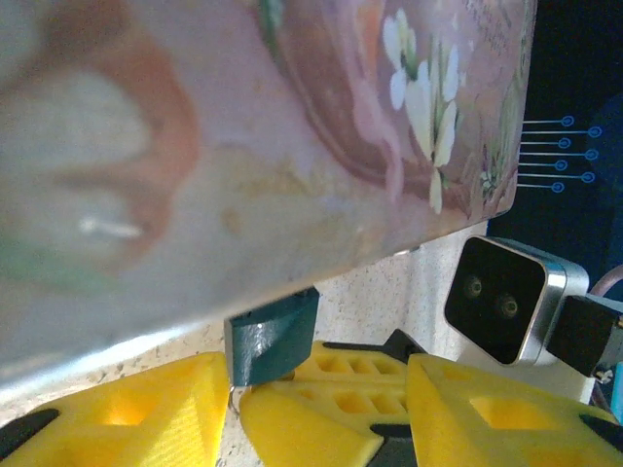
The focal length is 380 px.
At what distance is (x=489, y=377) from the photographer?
2.95 inches

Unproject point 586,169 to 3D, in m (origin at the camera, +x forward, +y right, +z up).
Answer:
(0.601, 0.441, 0.101)

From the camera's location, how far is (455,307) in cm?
16.0

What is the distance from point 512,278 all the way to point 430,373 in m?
0.081

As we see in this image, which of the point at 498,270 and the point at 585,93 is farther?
the point at 585,93

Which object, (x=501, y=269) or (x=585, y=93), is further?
(x=585, y=93)

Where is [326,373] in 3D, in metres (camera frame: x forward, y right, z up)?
(0.128, 0.005, -0.047)

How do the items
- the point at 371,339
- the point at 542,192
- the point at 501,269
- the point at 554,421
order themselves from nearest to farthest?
the point at 554,421
the point at 501,269
the point at 371,339
the point at 542,192

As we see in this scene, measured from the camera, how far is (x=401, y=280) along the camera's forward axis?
12.33 inches

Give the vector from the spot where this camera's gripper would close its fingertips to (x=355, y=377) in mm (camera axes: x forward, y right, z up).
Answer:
(38, 14, -16)

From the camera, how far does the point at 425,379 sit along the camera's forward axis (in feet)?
0.255

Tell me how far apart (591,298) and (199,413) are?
0.131 meters

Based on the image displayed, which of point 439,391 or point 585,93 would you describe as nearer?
point 439,391

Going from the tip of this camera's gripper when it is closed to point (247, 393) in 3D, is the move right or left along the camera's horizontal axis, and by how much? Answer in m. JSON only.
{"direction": "left", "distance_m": 0.020}

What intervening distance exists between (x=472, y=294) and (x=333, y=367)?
65 mm

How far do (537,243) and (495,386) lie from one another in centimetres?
65.7

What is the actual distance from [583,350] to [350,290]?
0.132 m

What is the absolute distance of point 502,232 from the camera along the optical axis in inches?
25.99

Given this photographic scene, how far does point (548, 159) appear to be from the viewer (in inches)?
24.81

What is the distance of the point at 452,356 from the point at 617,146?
16.53 inches

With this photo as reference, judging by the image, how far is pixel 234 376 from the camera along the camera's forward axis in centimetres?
9.7

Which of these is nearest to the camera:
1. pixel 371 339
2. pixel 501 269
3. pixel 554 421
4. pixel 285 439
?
pixel 554 421

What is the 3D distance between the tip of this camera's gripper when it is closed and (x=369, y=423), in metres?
0.030

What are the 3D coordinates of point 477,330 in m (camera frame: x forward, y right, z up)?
(0.149, 0.066, -0.039)

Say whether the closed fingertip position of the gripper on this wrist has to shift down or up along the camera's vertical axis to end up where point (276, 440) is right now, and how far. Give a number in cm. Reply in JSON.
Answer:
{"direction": "down", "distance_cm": 2.5}

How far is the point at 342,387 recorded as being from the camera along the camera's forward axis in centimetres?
12.1

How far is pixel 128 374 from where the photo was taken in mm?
118
